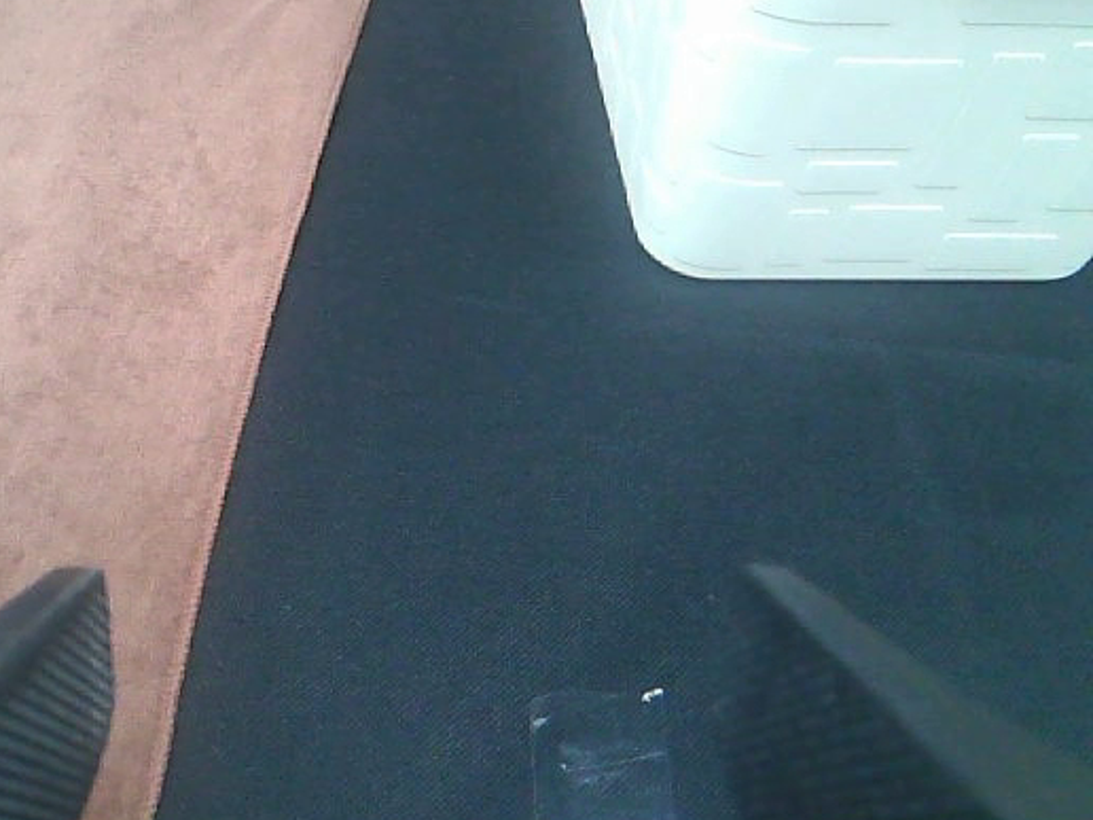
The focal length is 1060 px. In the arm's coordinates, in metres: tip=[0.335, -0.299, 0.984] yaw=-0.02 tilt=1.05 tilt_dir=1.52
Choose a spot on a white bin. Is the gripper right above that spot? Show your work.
White bin: pixel (841, 100)
Where the gripper would land: below the picture
Error right in the picture: about 0.174 m
Error up in the picture: about 0.283 m
Picture right, in the arm's axes = (cos(yaw), sin(yaw)) = (cos(-0.02), sin(-0.02)) = (1.000, -0.020)
Picture up, in the arm's axes = (-sin(yaw), cos(yaw)) = (0.020, 1.000)
Move = error right * picture right + error up * picture up = 0.174 * (1.000, -0.020) + 0.283 * (0.020, 1.000) = (0.180, 0.280) m
Target = tip + move = (0.335, -0.299) + (0.180, 0.280) = (0.515, -0.019) m
Distance to move = sqrt(0.180^2 + 0.280^2) = 0.333 m
Lined up (within 0.02 m)? 0.333 >= 0.02, so no
